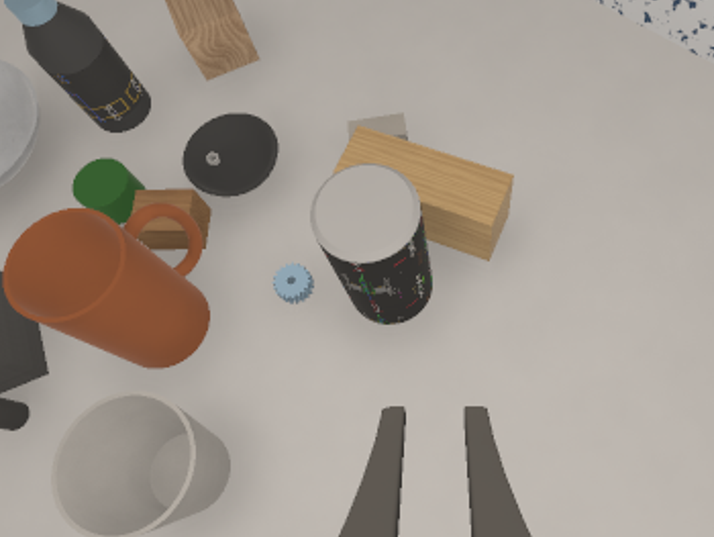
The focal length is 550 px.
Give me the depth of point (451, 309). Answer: 42.1 centimeters
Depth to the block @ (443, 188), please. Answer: 39.7 centimeters
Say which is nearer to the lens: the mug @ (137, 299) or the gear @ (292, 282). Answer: The mug
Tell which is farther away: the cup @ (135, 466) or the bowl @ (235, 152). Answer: The bowl
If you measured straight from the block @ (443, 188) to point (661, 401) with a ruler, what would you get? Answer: 22.0 centimeters
